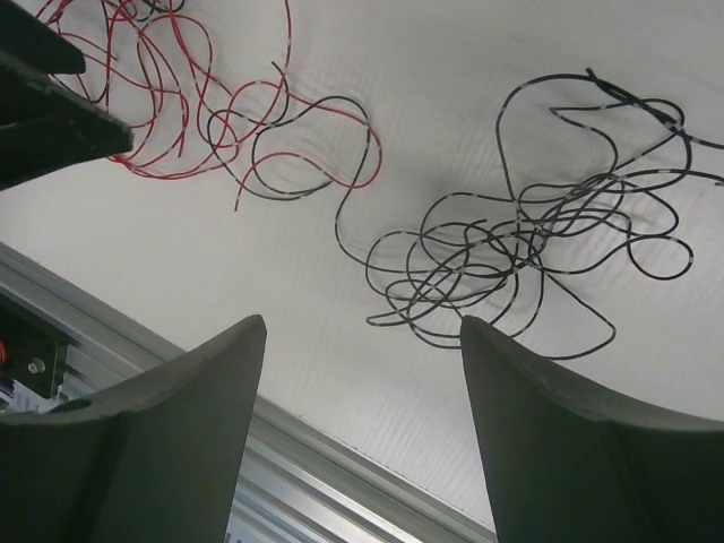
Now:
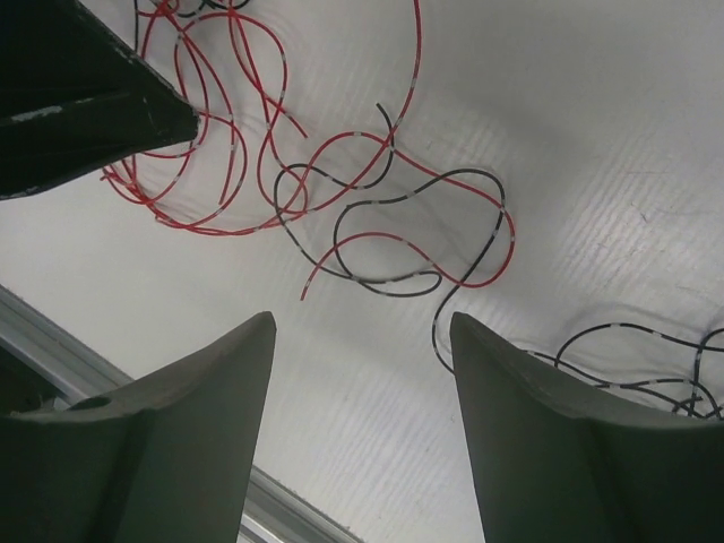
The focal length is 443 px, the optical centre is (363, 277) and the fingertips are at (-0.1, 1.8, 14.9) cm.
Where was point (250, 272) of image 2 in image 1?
[198, 197]
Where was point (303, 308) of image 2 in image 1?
[238, 218]
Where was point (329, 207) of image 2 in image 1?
[247, 139]
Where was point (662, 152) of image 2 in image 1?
[463, 69]
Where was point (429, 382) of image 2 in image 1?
[336, 270]
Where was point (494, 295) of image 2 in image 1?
[375, 192]
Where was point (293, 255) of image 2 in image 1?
[227, 179]
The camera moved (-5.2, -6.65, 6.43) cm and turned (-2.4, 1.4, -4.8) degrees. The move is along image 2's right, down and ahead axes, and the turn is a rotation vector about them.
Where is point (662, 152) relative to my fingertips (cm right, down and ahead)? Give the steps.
Match in image 1: (463, 69)
Lens distortion: small
With the camera's turn undone = (463, 69) rotated by (2.4, -1.4, 4.8) degrees = (472, 56)
Disparity in x = 472 - 662 = -190 px
Pixels from centre = 472 - 363 = 109 px
Depth = (focal length × move right - pixels from centre × move ahead) / disparity = (443 × (-5.2) - 109 × 6.43) / (-190) = (-2303.6 - 700.87) / (-190) = -3004.47 / (-190) = 15.8 cm
Right of the camera = (x - centre x) × depth / focal length = (662 - 363) × 15.8 / 443 = 10.7 cm
Down from the camera = (y - centre y) × depth / focal length = (152 - 277) × 15.8 / 443 = -4.5 cm
From the fingertips = (right, down, depth) - fingertips = (10.7, -4.5, 15.8) - (-0.1, 1.8, 14.9) = (10.8, -6.3, 0.9) cm
Between the fingers? no
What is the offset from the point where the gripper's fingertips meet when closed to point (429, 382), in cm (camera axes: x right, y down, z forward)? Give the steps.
Match in image 1: (336, 270)
Lens distortion: small
With the camera's turn undone = (336, 270) rotated by (2.4, -1.4, 4.8) degrees = (327, 249)
Disparity in y = 249 - 382 = -133 px
Pixels from centre = 249 - 277 = -28 px
Depth = (focal length × move down - pixels from centre × move ahead) / disparity = (443 × (-6.65) - (-28) × 6.43) / (-133) = (-2945.95 - (-180.04)) / (-133) = -2765.91 / (-133) = 20.8 cm
Right of the camera = (x - centre x) × depth / focal length = (429 - 363) × 20.8 / 443 = 3.1 cm
Down from the camera = (y - centre y) × depth / focal length = (382 - 277) × 20.8 / 443 = 4.9 cm
From the fingertips = (right, down, depth) - fingertips = (3.1, 4.9, 20.8) - (-0.1, 1.8, 14.9) = (3.2, 3.1, 5.9) cm
Between the fingers? no
